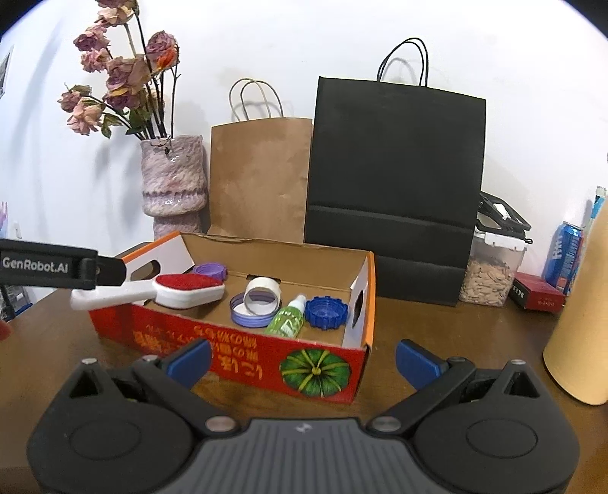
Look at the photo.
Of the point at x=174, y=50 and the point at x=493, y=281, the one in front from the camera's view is the point at x=174, y=50.
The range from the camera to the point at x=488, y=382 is 7cm.
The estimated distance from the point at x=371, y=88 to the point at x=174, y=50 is 28cm.
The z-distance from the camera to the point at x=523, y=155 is 38cm.
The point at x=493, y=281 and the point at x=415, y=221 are 17cm apart.
